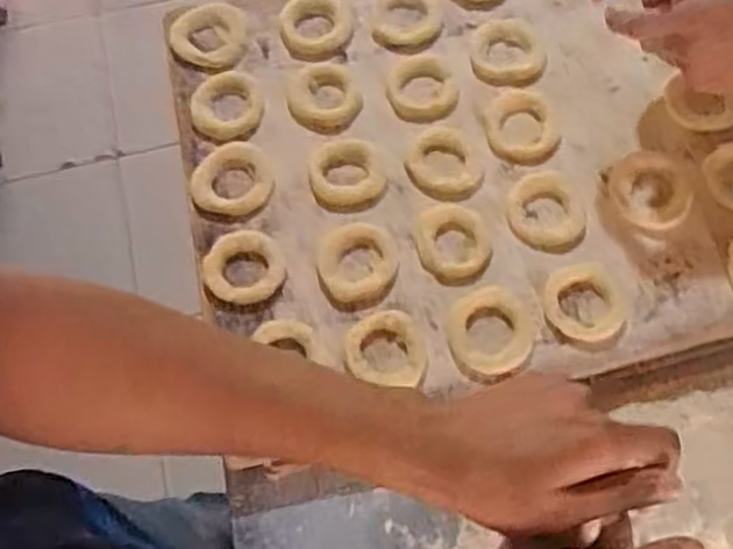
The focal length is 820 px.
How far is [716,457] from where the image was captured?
24.46 inches

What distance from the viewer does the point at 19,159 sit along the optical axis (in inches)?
73.15

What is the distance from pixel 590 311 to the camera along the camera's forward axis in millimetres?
643

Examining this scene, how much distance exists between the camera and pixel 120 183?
1.859 metres

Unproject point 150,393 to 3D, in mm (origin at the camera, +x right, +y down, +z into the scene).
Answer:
(-112, 62, 471)

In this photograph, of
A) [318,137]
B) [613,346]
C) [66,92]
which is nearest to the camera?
[613,346]

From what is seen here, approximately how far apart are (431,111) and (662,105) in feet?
0.682

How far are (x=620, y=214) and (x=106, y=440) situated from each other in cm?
42.3

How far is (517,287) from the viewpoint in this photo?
0.654 metres

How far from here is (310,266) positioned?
2.223ft

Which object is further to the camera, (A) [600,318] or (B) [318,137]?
(B) [318,137]

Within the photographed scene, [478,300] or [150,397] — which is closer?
[150,397]

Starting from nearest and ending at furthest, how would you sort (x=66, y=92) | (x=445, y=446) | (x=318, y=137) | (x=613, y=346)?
(x=445, y=446)
(x=613, y=346)
(x=318, y=137)
(x=66, y=92)

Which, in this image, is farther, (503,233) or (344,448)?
(503,233)

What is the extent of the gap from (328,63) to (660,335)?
0.380 metres

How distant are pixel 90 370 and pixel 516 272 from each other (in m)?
0.330

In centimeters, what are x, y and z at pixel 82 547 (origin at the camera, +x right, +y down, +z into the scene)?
(-17.0, 16.5, 55.5)

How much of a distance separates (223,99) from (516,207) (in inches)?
10.80

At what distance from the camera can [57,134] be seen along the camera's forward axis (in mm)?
1847

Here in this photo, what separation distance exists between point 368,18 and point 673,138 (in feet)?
0.995

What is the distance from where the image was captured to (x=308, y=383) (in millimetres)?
471

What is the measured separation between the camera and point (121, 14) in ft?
6.200

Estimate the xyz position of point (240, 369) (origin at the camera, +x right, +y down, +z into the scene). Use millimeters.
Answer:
(-67, 51, 475)
